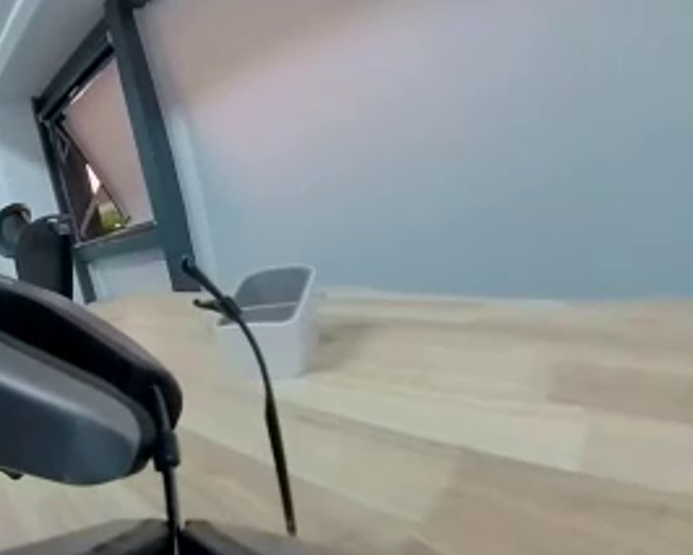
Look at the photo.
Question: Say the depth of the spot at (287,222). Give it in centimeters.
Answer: Maybe 118.4 cm.

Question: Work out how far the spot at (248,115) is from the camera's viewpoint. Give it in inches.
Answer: Around 44.7 in.

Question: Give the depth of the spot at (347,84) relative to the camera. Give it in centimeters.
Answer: I'd estimate 98.1 cm.

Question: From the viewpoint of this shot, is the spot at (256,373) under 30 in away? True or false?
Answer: true

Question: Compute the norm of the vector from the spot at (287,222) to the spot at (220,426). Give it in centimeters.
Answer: The distance is about 92.7 cm.

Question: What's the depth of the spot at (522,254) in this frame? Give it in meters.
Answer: Estimated at 0.916 m.

